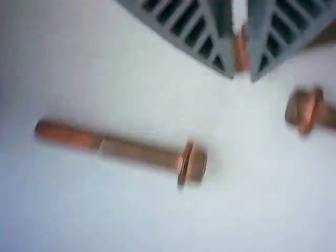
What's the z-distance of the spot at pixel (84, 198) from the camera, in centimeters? 21.0 cm
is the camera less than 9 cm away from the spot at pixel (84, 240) no
